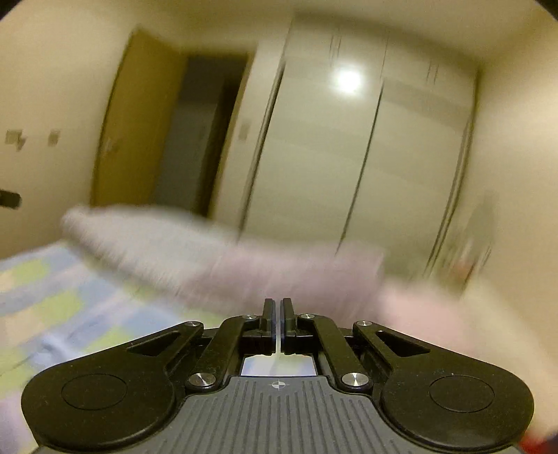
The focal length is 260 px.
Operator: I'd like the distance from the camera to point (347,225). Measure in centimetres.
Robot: 217.2
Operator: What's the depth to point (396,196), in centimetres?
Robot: 201.0
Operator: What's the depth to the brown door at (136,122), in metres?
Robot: 1.886
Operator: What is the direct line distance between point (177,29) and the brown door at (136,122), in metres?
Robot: 1.058
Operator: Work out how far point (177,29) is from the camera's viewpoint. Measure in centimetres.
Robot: 175.4
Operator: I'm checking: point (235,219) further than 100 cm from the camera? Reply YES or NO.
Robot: YES
